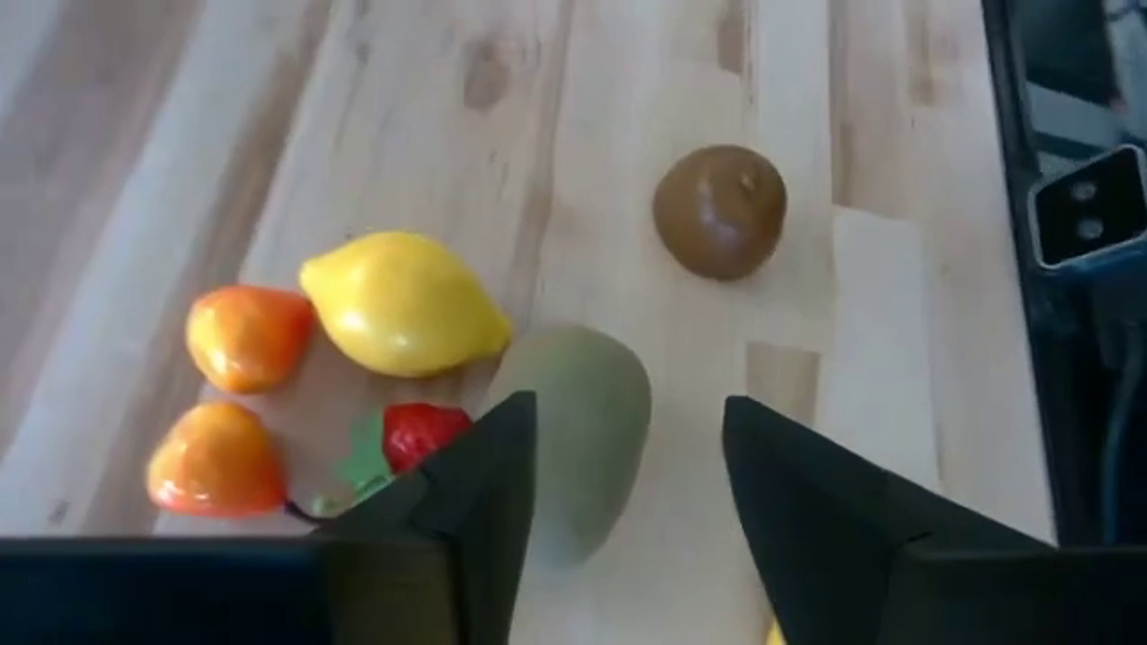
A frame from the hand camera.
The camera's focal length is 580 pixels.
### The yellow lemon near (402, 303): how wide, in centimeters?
4.6 centimeters

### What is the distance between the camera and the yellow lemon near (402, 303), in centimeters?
16.4 centimeters

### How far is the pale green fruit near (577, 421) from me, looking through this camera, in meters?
0.152 meters

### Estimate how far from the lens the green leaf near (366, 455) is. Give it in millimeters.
158 millimeters

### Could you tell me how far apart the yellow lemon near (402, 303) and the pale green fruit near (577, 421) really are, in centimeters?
6.0 centimeters

